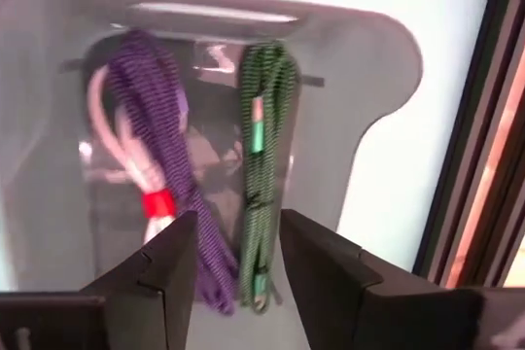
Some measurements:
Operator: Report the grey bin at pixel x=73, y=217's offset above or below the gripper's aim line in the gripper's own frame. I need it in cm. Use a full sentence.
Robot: The up/down move of the end effector in its own frame that lines it up with the grey bin at pixel x=73, y=217 is 3 cm down.
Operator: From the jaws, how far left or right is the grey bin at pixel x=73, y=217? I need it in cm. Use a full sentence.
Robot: In the left-right direction, the grey bin at pixel x=73, y=217 is displaced from the claw by 10 cm to the left.
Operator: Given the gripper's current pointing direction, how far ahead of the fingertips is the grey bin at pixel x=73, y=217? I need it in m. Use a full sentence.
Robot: For the fingertips to be even with the grey bin at pixel x=73, y=217, the arm must advance 0.07 m.
